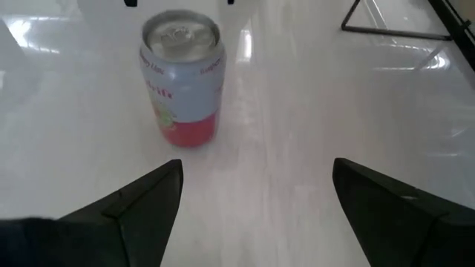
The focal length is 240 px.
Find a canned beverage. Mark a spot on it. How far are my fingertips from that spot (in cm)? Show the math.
Where the fingertips would meet: pixel (260, 173), depth ~ 10.9 cm
Canned beverage: pixel (182, 47), depth ~ 16.1 cm
Ahead = object depth - fingertip depth = 16.1 - 10.9 = 5.2 cm
Right of the fingertips ~ -4.7 cm
Down from the fingertips ~ -7.6 cm
Distance = sqrt(ahead**2 + right**2 + down**2) = sqrt(5.2**2 + (-4.7)**2 + (-7.6)**2) = 10.3 cm
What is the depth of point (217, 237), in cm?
21.8
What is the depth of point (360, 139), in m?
0.290
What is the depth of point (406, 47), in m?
0.391
